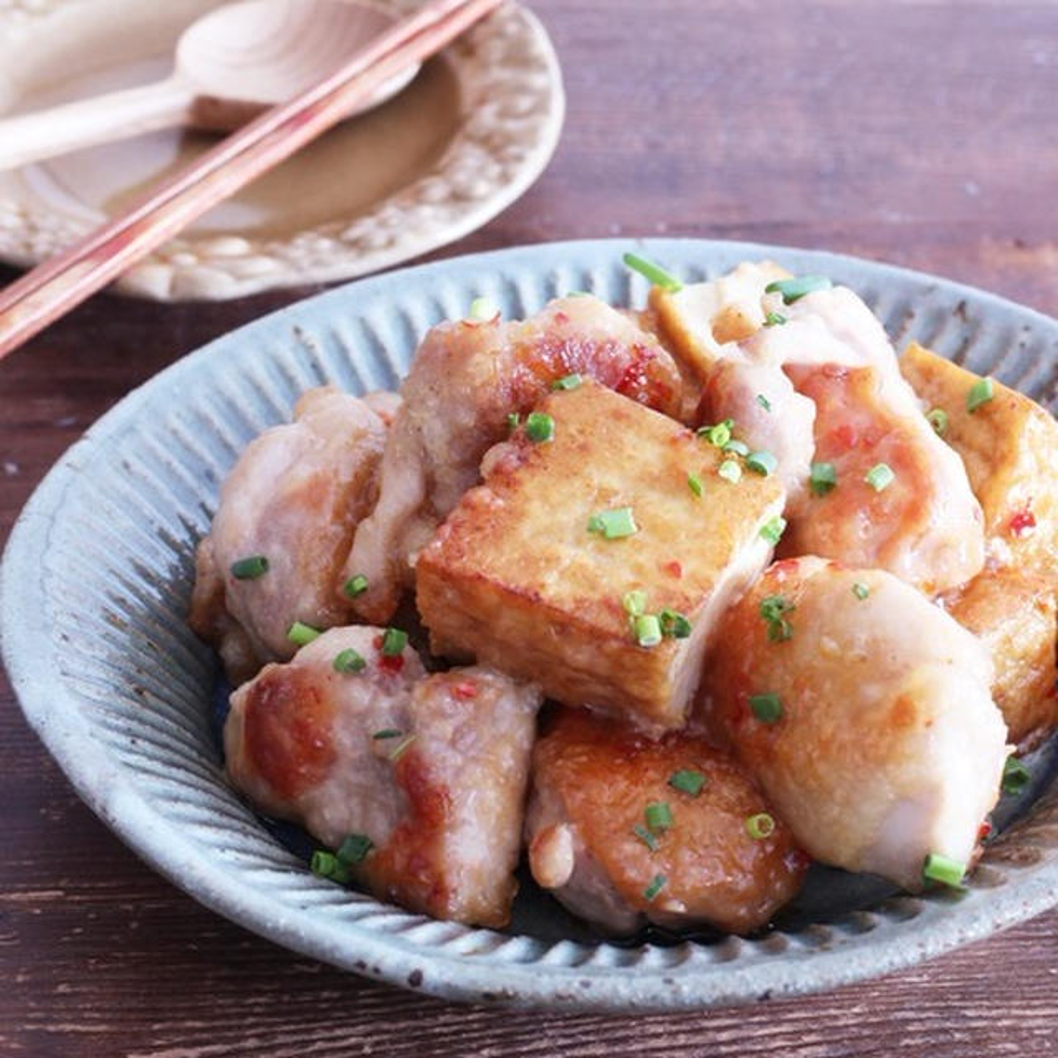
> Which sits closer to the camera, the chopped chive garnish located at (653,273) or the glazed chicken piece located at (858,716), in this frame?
glazed chicken piece
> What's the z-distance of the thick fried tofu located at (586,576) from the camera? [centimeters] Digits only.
34.0
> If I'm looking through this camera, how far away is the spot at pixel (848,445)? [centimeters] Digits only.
37.2
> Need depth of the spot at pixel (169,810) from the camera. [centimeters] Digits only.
33.7
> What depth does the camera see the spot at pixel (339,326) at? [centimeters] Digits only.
44.8
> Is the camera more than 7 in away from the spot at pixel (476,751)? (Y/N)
Y
